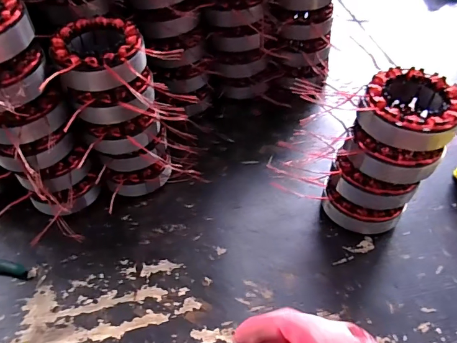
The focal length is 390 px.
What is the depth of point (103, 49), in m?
0.36
